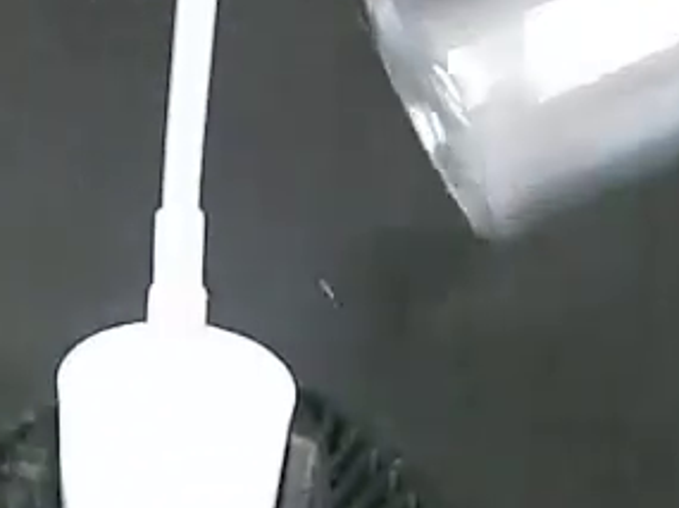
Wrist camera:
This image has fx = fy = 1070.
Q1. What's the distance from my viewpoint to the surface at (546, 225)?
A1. About 21.3 centimeters

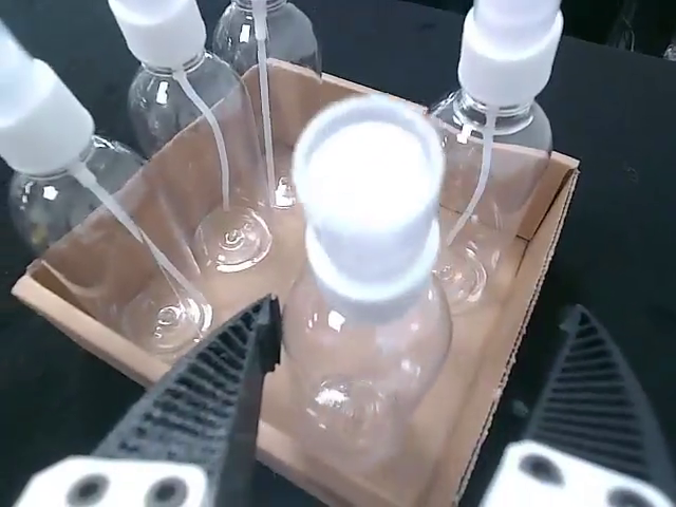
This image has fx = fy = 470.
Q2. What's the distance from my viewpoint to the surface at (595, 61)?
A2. About 33.9 centimeters

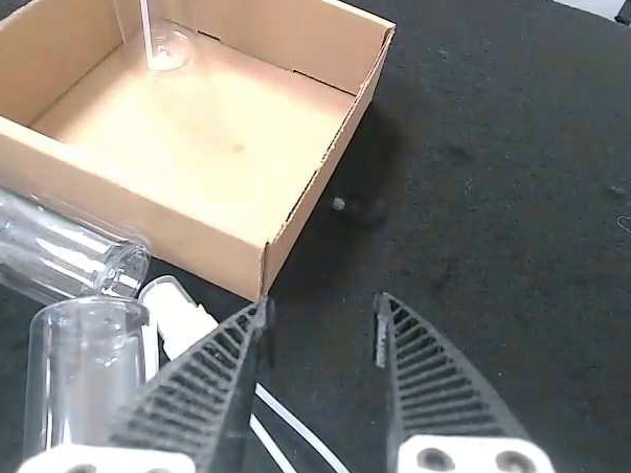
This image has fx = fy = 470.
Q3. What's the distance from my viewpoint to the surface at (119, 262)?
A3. About 21.4 centimeters

